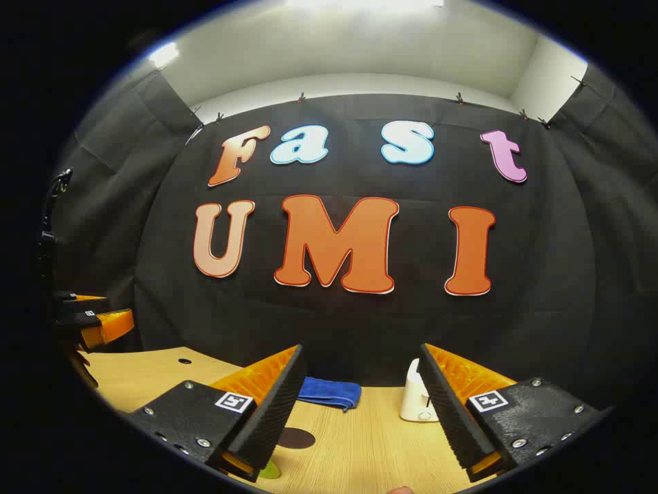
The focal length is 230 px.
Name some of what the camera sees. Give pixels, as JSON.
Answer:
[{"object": "dark round coaster", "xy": [296, 438]}]

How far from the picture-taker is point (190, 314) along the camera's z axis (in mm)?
673

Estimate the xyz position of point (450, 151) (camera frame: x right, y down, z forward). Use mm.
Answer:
(398, -374, 602)

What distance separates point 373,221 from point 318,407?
59.4cm

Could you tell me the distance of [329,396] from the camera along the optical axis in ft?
1.485

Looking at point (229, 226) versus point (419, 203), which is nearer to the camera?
point (419, 203)

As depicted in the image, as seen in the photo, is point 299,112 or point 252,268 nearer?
point 252,268

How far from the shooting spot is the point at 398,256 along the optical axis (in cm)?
56.5

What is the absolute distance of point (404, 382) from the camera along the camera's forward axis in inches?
20.49

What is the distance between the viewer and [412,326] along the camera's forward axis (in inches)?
20.79

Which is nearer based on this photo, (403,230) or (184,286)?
(403,230)

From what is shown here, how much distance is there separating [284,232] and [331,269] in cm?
19.0

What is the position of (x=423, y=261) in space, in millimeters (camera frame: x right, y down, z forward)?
(252, 42, 548)

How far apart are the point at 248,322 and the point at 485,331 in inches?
28.36

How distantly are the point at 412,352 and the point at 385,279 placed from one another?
25.4 cm

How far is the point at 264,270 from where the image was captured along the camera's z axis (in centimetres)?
64.1

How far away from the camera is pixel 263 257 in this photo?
25.54 inches

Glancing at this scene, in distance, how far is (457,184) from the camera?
22.49 inches
